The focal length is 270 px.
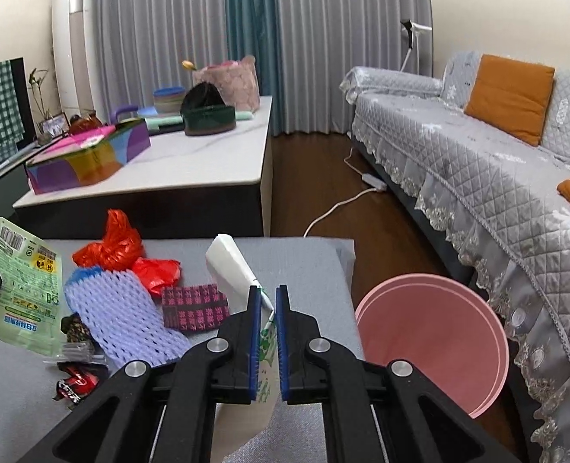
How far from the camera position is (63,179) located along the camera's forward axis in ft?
1.254

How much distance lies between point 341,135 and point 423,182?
1454 mm

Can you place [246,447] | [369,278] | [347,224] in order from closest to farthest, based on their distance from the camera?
[246,447] → [369,278] → [347,224]

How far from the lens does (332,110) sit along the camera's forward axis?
2.034 m

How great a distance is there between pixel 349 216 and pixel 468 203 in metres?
0.543

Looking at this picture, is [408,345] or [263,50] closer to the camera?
[408,345]

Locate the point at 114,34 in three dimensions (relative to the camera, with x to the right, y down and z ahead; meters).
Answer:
(-1.439, -1.719, 1.453)

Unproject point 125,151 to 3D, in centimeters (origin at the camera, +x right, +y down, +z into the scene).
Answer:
(-33.4, -16.9, 46.8)

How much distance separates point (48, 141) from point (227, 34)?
5.040 feet

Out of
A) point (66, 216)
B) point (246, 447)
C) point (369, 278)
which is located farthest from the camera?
point (369, 278)

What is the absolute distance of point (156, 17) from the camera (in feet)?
4.759

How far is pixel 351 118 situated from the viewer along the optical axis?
6.755ft

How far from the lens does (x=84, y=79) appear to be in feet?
4.340

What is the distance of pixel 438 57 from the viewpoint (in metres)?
1.598

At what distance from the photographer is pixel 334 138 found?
2.023m

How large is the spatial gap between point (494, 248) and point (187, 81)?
2248 millimetres

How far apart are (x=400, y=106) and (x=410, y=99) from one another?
400 mm

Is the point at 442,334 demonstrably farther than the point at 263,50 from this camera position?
No

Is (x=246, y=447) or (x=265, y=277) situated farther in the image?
(x=265, y=277)

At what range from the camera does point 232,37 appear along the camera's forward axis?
1629 mm

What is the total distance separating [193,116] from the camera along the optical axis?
60.7cm

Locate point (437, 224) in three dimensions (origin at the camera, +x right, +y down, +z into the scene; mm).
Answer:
(461, -21, 709)

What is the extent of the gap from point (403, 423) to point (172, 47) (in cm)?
240.5
